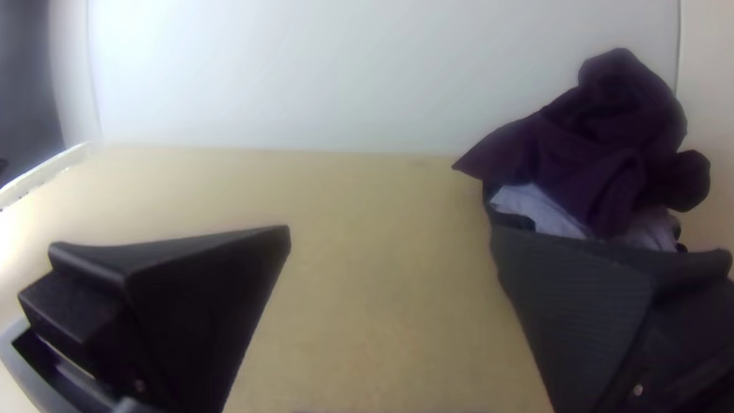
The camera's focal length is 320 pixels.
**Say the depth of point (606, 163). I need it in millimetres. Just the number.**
190

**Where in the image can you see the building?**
not in this picture

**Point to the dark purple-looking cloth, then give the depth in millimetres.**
(599, 150), 199 mm

